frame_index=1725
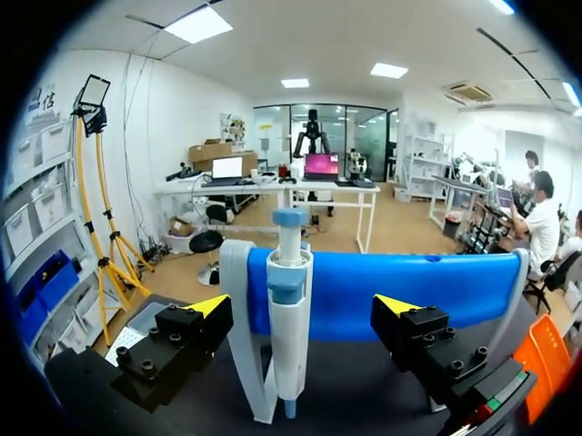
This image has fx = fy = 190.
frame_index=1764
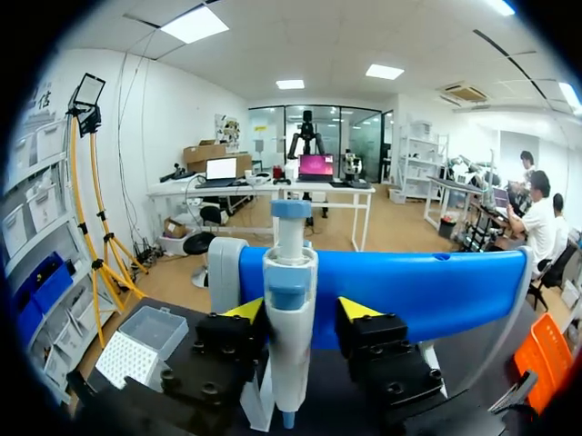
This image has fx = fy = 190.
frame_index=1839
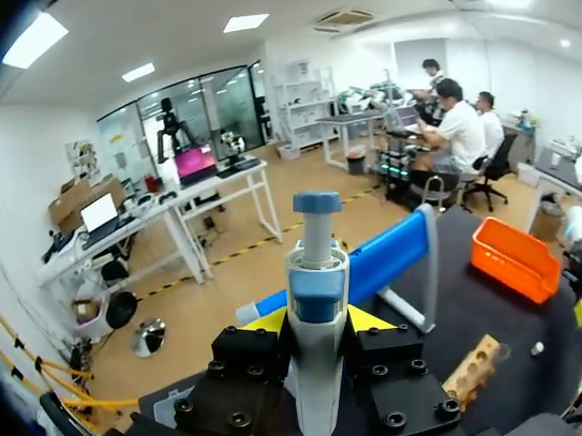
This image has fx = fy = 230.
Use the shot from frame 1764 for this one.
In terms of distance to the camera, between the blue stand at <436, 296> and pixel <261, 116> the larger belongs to pixel <261, 116>.
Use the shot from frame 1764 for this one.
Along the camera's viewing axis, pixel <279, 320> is 0.08 meters out.
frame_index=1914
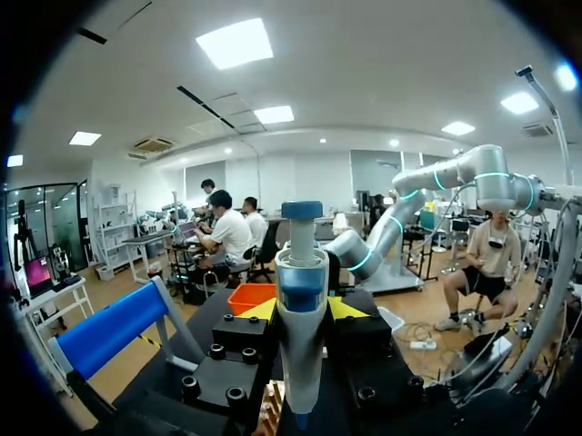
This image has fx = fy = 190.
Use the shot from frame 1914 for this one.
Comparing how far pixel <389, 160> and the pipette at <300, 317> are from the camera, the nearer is the pipette at <300, 317>.
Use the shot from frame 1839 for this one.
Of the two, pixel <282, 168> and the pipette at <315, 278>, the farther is pixel <282, 168>.
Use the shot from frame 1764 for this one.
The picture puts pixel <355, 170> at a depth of 1.60 meters.
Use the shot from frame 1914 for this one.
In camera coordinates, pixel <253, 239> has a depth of 2.46 meters.
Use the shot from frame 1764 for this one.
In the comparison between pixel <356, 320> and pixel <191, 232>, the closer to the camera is pixel <356, 320>.
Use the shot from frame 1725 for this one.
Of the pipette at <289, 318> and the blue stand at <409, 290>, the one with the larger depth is the blue stand.
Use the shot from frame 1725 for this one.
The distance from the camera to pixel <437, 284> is 0.11 meters.
